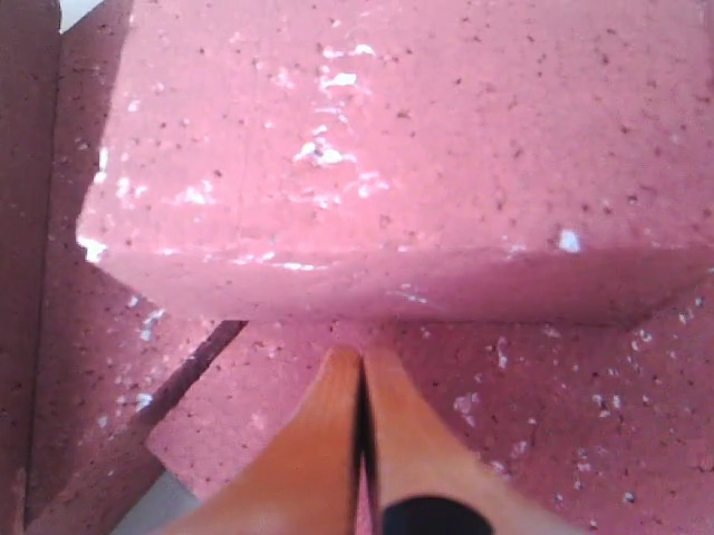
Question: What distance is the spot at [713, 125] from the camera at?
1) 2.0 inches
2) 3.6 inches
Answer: 2) 3.6 inches

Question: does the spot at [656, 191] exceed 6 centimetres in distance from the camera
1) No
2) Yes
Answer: 2) Yes

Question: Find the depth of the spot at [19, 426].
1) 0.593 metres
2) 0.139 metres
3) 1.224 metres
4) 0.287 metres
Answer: 2) 0.139 metres

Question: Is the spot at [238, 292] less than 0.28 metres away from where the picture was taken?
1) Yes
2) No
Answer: 1) Yes

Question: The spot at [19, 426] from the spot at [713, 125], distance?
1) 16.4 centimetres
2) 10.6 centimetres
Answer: 1) 16.4 centimetres

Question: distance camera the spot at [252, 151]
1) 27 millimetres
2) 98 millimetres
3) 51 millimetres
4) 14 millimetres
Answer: 2) 98 millimetres

